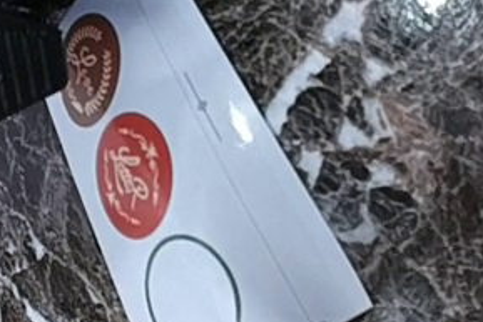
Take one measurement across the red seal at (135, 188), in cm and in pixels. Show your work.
Physical span ~ 3.3 cm
Edge pixels: (135, 114), (135, 237)
Span in pixels = 237 - 114 = 123 px
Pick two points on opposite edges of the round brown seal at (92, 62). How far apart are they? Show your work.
Physical span ~ 3.3 cm
Edge pixels: (90, 126), (94, 14)
Span in pixels = sqrt((94 - 90)**2 + (126 - 14)**2) = 112 px
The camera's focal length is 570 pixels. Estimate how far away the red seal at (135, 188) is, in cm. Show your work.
Distance from the camera = focal length * physical span / span in pixels = 570 * 3.3 / 123 = 15.3 cm
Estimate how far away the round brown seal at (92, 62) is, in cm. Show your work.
Distance from the camera = focal length * physical span / span in pixels = 570 * 3.3 / 112 = 16.8 cm
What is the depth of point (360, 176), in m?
0.108
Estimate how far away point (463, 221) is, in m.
0.094
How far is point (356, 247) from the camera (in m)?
0.107
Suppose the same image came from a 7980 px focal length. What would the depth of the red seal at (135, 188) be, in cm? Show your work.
Distance from the camera = focal length * physical span / span in pixels = 7980 * 3.3 / 123 = 214.1 cm
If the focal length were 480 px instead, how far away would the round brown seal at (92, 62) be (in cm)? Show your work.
Distance from the camera = focal length * physical span / span in pixels = 480 * 3.3 / 112 = 14.1 cm
